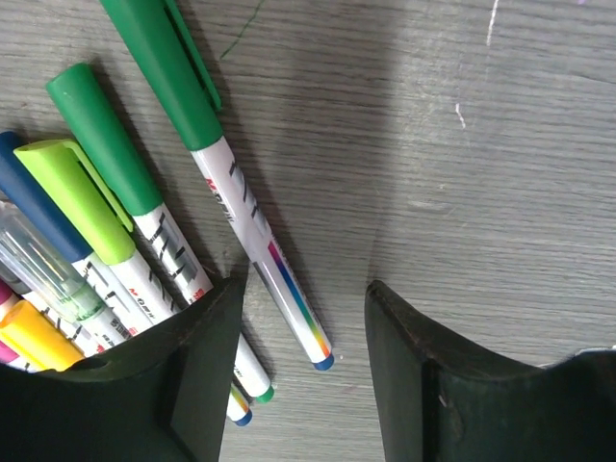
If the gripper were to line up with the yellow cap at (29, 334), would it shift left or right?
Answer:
Left
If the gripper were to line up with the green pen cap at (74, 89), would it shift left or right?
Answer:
Left
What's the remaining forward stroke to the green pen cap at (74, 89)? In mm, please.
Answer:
~10 millimetres
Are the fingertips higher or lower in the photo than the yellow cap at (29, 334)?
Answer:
Higher
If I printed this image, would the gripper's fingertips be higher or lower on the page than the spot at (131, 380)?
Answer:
Higher
